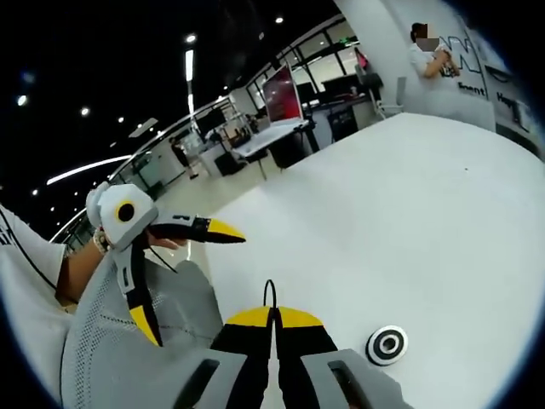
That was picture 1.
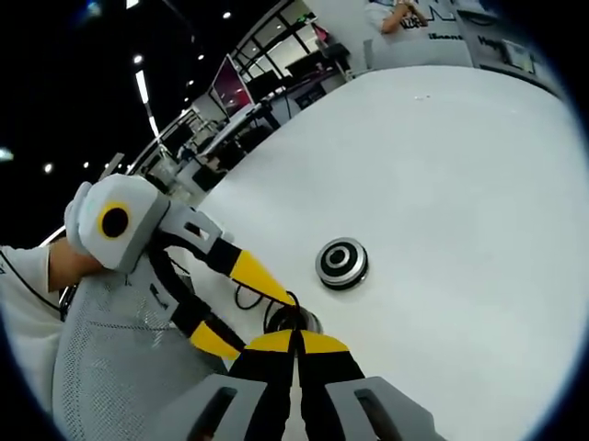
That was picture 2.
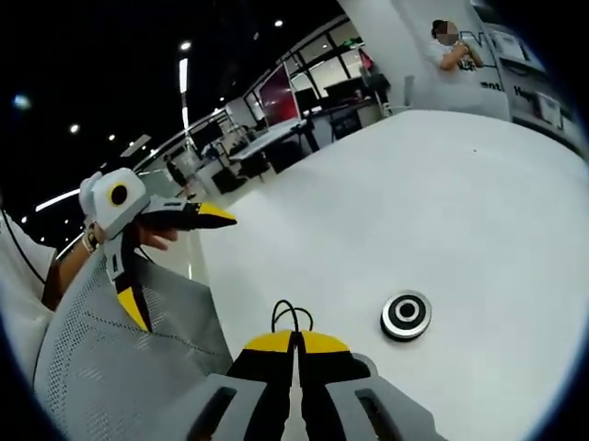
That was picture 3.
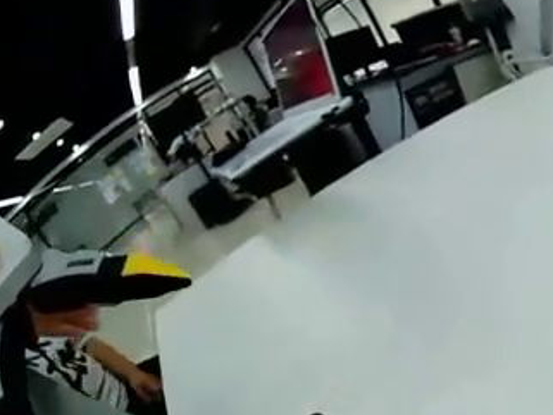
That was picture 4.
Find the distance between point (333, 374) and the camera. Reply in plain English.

Looks like 23.6 centimetres.

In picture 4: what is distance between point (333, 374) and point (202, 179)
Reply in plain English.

It comes to 311.0 centimetres.

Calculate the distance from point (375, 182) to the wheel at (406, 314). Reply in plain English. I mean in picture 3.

My estimate is 25.5 centimetres.

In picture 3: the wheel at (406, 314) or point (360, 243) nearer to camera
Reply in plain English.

The wheel at (406, 314), by the look of it.

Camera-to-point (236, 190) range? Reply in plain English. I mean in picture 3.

Roughly 296.6 centimetres from the viewpoint.

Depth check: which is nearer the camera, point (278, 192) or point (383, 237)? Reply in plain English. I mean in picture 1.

Point (383, 237), it seems.

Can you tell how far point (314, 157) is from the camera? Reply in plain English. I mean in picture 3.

Point (314, 157) sits about 56.6 centimetres away.

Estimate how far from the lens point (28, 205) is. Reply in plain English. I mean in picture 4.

It's roughly 408.8 centimetres from the lens.

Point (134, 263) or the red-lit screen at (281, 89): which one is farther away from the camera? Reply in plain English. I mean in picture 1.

The red-lit screen at (281, 89) sits farther back.

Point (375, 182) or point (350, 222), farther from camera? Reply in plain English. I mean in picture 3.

Point (375, 182), it's more distant.

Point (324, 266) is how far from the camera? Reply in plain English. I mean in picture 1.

The depth is 23.8 centimetres.

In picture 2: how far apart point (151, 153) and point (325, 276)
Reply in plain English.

Somewhere around 476.8 centimetres.

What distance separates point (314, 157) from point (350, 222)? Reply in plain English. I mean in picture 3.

Approximately 37.2 centimetres.

